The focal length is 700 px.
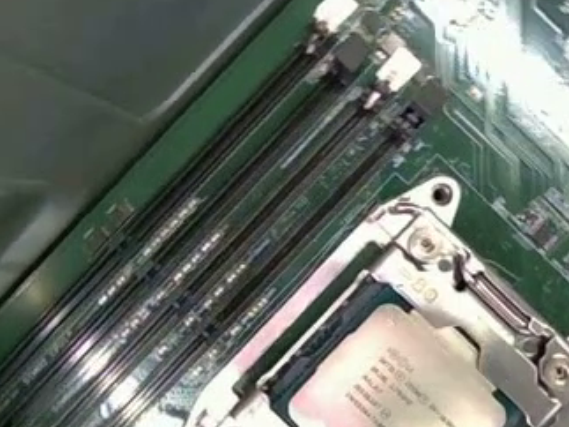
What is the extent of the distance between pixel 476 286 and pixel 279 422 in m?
0.06

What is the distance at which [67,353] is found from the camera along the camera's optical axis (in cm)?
18.1

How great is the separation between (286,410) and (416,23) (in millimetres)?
103

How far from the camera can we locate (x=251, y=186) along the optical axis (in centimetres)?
17.8

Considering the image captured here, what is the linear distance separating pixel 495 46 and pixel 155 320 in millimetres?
112

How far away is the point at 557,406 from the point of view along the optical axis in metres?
0.17

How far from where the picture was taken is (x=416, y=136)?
17.7 centimetres

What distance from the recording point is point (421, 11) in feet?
0.58

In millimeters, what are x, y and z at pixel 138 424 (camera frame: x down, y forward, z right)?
(54, 182, -38)

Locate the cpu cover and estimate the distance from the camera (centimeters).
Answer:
[522, 343], 17.3 centimeters

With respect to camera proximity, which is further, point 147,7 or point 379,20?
point 379,20

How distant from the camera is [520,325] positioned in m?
0.17

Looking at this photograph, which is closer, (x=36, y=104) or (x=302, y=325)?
(x=36, y=104)

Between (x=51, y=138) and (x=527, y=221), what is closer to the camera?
(x=51, y=138)

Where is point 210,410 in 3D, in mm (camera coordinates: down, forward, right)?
(50, 180, -19)

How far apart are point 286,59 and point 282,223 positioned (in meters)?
0.04

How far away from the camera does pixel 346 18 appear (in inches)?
6.42

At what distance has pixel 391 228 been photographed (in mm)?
176
